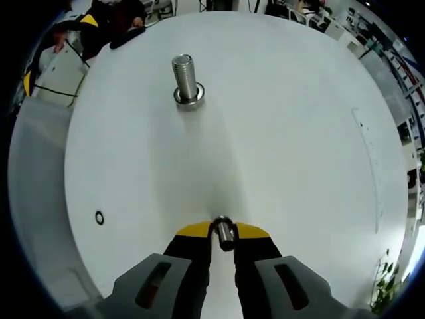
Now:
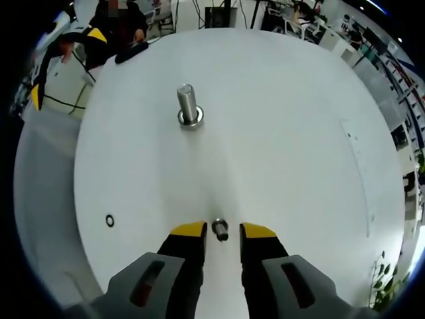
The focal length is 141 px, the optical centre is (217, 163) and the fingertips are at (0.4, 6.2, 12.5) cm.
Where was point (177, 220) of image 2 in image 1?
[176, 218]
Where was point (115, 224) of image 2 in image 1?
[105, 221]
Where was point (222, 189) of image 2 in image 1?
[226, 179]
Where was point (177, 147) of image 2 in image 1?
[174, 131]
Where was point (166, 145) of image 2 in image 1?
[160, 128]
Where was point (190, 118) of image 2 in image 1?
[188, 95]
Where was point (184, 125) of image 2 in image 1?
[182, 105]
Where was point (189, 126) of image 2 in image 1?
[187, 105]
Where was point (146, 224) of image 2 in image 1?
[139, 221]
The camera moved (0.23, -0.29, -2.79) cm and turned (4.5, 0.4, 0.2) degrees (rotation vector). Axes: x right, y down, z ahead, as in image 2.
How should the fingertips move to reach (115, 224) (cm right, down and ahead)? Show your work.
In image 1: (105, 221)
Lens distortion: too large to triangulate
Depth by eye ≈ 14.9 cm
Right of the camera ≈ -14.4 cm
Down from the camera ≈ 8.6 cm
Offset = (right, down, depth) − fingertips = (-14.4, 8.6, 14.9) − (0.4, 6.2, 12.5) = (-14.8, 2.4, 2.4) cm
If I closed now, would that point be between the fingertips? no
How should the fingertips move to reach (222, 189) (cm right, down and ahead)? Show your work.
In image 1: (226, 179)
Lens distortion: small
With the camera's turn undone = (226, 179) rotated by (-4.5, -0.4, -0.2) degrees = (225, 190)
Parallax in x = 225 − 222 = 3 px, too small to triangulate
Depth by eye ≈ 17.1 cm
Right of the camera = (x − centre x) × depth / focal length = (222 − 217) × 17.1 / 141 = 0.6 cm
Down from the camera = (y − centre y) × depth / focal length = (189 − 163) × 17.1 / 141 = 3.2 cm
Offset = (right, down, depth) − fingertips = (0.6, 3.2, 17.1) − (0.4, 6.2, 12.5) = (0.2, -3.0, 4.6) cm
If I closed now, would that point be between the fingertips? no
